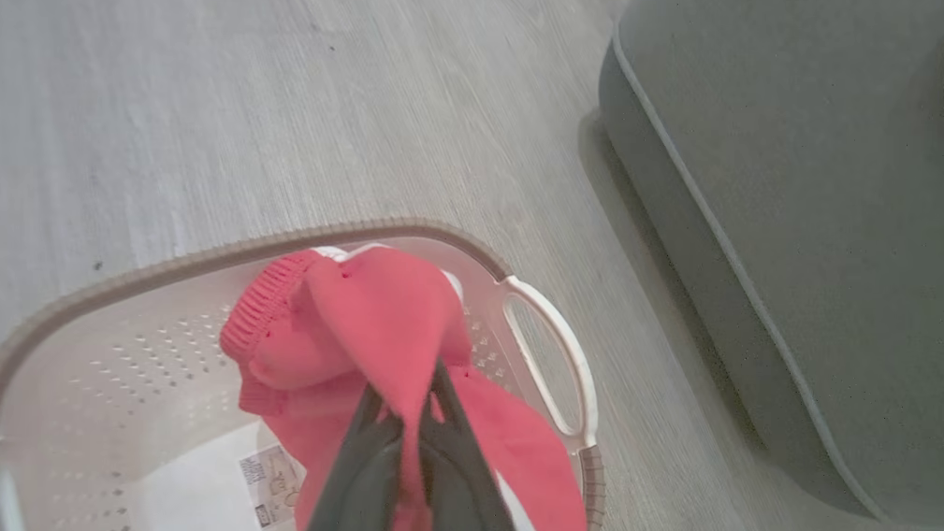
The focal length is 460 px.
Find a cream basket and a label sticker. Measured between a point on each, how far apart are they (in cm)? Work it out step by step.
Cream basket: at (202, 262), depth ~ 24.0 cm
Label sticker: at (268, 477), depth ~ 35.0 cm
Difference across the image ~ 15.4 cm
Depth difference = 35.0 - 24.0 = 11.0 cm
Total distance = sqrt(difference across the image**2 + depth difference**2) = sqrt(15.4**2 + 11.0**2) = 18.9 cm
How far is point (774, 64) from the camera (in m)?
0.36
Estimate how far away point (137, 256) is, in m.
0.39
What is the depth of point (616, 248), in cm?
55.6
